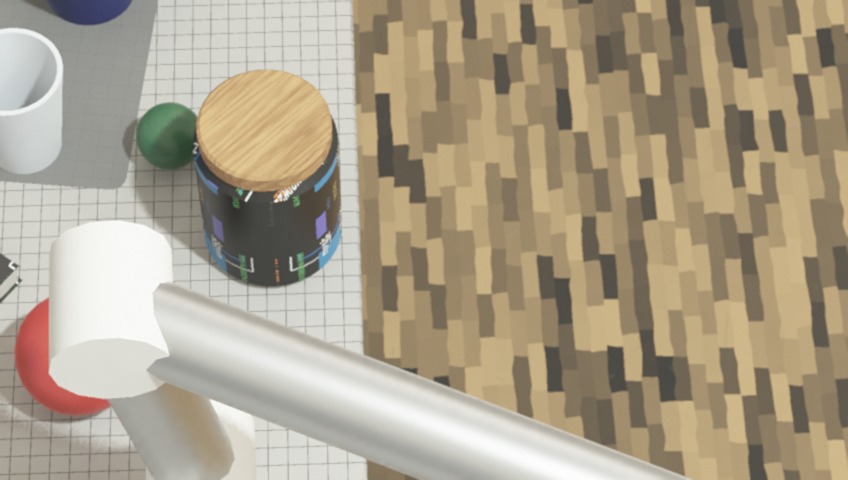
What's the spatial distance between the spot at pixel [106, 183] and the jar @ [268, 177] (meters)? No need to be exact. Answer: 0.2 meters
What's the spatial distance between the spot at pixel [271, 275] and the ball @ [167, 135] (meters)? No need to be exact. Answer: 0.1 meters
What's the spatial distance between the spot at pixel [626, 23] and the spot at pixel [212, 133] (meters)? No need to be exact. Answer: 1.3 meters
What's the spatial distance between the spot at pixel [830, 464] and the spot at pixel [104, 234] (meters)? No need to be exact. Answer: 1.3 meters
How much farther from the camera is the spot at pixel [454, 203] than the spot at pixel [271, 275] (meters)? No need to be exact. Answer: 1.0 meters
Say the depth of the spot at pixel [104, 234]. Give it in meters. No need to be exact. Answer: 1.3 meters
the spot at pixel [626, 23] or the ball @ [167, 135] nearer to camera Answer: the ball @ [167, 135]
